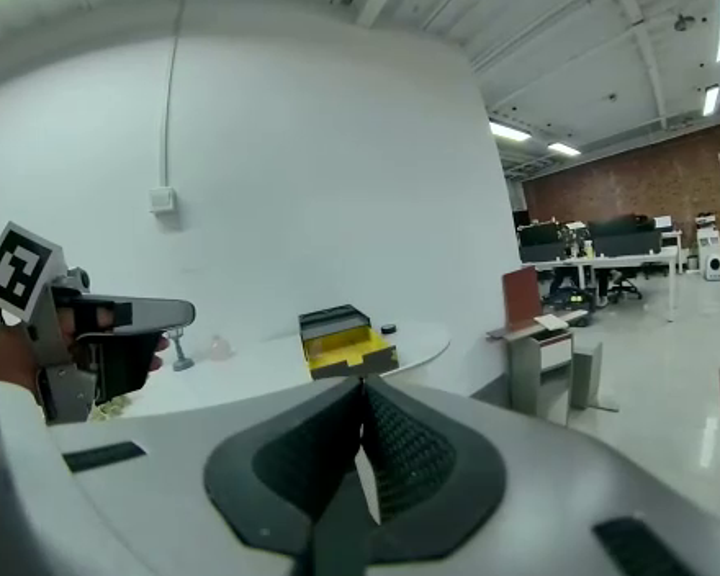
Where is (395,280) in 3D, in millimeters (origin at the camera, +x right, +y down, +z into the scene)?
(165, -33, 1148)

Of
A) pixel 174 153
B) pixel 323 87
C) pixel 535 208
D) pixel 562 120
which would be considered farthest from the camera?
pixel 535 208

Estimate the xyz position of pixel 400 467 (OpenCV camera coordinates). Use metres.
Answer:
(0.014, 0.069, 0.085)

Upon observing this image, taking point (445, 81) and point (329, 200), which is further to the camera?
point (445, 81)

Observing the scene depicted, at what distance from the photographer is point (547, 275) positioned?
352.6 cm

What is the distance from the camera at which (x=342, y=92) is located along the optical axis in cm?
99.7

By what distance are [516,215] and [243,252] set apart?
5.603 m

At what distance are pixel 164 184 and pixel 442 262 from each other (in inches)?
51.72

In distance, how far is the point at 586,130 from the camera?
277.4 centimetres

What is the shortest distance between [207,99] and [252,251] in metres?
0.693

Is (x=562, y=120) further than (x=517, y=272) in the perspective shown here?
Yes

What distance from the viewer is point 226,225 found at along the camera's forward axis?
85.1 centimetres

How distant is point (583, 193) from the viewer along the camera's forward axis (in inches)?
149.29

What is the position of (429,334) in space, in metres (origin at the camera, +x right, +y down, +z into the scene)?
(0.205, 0.142, 0.718)

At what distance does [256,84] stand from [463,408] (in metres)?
1.304

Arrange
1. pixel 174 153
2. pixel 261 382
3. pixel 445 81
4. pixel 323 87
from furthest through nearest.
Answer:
1. pixel 445 81
2. pixel 323 87
3. pixel 174 153
4. pixel 261 382

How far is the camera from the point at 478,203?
1.381m

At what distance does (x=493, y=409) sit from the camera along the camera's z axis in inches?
3.04

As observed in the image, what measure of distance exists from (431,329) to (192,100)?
1288mm

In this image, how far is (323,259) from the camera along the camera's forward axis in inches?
39.65

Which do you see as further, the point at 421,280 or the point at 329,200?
the point at 421,280

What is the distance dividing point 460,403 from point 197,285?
38.27 inches

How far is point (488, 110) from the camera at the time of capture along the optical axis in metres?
2.364
